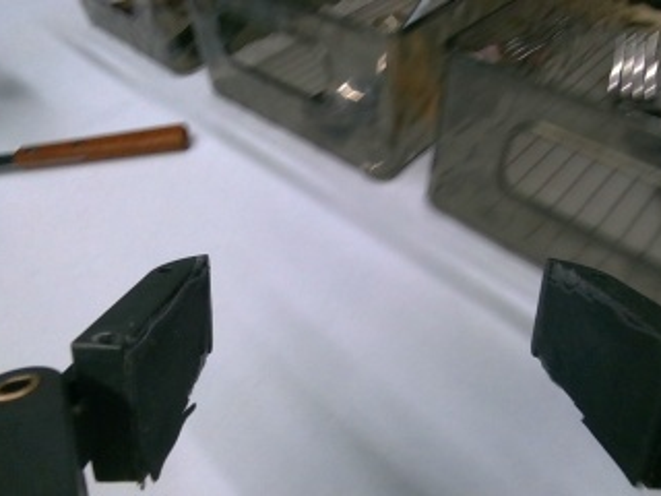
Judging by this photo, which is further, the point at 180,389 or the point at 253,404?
the point at 253,404

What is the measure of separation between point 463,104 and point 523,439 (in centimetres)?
11.9

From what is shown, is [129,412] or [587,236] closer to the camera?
[129,412]

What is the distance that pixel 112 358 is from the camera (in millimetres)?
61

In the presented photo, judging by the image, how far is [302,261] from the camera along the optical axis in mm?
199

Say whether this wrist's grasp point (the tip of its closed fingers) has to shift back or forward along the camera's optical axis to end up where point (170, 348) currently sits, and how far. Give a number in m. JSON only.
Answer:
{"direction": "back", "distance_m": 0.038}

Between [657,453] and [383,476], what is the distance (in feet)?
0.302

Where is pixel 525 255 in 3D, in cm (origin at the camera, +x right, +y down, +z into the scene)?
(8.2, 0.3, 18.8)

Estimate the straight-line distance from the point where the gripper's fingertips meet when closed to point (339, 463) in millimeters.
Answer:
70

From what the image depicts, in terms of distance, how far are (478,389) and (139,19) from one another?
1.016ft

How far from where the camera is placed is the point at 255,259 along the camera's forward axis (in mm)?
201

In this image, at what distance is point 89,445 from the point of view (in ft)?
0.213

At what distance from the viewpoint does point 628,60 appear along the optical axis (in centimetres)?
28.7

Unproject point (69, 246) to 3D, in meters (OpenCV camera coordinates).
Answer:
(-0.126, 0.000, 0.214)

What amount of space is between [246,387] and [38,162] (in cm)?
19.0

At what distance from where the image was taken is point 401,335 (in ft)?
0.567

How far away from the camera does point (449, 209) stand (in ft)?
0.672

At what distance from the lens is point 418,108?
0.699 feet

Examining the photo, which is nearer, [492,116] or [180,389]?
[180,389]

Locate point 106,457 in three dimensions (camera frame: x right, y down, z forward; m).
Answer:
(-0.033, 0.031, 0.066)

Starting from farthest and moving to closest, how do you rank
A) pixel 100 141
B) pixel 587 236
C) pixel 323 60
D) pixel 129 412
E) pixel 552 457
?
pixel 100 141
pixel 323 60
pixel 587 236
pixel 552 457
pixel 129 412

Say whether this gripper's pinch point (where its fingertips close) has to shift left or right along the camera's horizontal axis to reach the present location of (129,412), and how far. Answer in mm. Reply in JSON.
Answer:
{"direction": "left", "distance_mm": 37}

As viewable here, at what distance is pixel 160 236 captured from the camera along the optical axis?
0.214 metres

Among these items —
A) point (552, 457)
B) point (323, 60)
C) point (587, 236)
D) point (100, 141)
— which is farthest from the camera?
point (100, 141)

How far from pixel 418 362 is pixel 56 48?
0.373 metres

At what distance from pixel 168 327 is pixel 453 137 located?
0.142 metres

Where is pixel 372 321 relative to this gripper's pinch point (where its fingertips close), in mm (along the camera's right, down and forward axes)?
(9, 20, 65)
